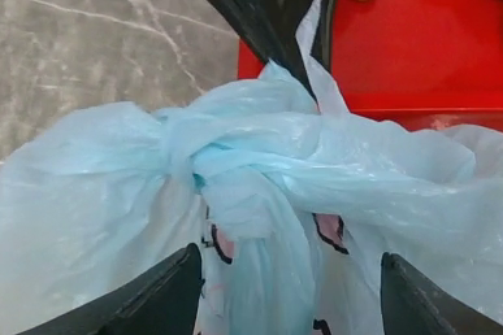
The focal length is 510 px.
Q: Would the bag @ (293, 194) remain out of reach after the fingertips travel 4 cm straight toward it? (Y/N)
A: N.
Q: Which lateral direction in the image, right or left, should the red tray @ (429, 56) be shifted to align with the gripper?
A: Left.
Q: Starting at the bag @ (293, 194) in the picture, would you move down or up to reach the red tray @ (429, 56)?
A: Up.
